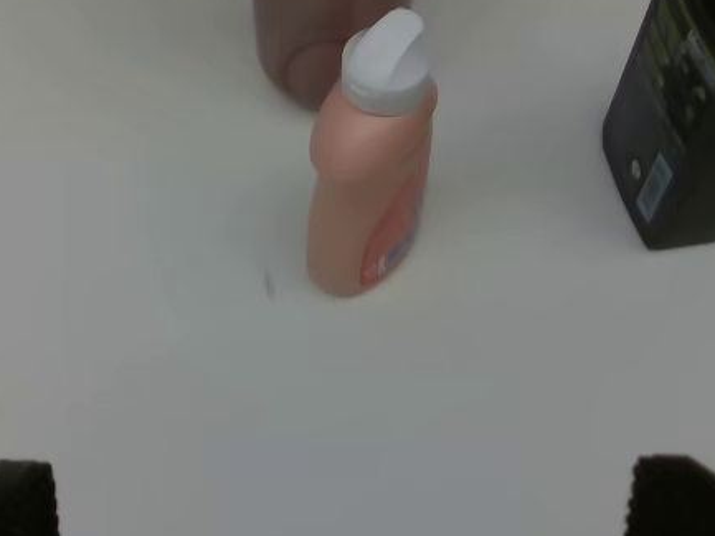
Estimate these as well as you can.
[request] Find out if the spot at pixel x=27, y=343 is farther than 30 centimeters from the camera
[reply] Yes.
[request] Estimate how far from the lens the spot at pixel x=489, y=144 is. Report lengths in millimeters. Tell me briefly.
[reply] The depth of the spot at pixel x=489, y=144 is 448 millimeters.
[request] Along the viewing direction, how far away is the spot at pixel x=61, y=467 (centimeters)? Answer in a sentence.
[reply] The spot at pixel x=61, y=467 appears at a camera distance of 35.5 centimeters.
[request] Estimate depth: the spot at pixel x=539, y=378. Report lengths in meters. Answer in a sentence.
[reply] The range from the camera to the spot at pixel x=539, y=378 is 0.391 meters.
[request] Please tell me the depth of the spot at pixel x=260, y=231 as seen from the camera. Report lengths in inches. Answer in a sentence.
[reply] Measured from the camera, the spot at pixel x=260, y=231 is 16.3 inches away.
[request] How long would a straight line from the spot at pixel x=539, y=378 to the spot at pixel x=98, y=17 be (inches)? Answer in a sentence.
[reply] The distance of the spot at pixel x=539, y=378 from the spot at pixel x=98, y=17 is about 10.2 inches.
